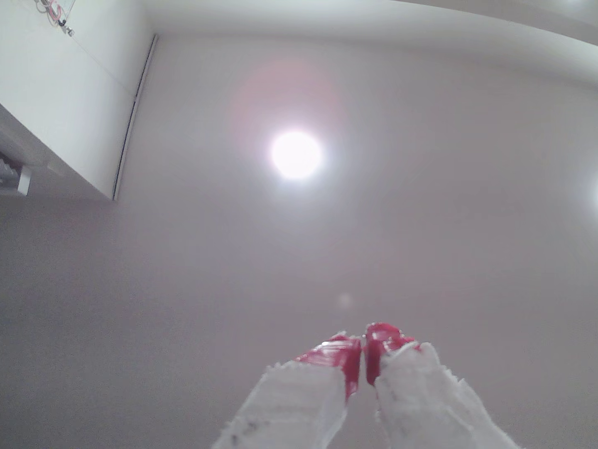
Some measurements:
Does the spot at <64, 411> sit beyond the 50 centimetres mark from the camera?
yes
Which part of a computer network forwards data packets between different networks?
A router
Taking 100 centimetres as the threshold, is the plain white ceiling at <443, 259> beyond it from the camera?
no
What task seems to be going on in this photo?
No clear task; the camera faces the ceiling
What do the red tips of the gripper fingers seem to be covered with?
Shiny red tape or plastic
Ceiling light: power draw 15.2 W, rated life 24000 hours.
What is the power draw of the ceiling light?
The ceiling light draws 15.2 W.
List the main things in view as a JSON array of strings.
["ceiling", "ceiling lights", "wall", "gripper fingers", "wires"]
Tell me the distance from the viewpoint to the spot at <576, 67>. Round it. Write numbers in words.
eighty-eight centimetres
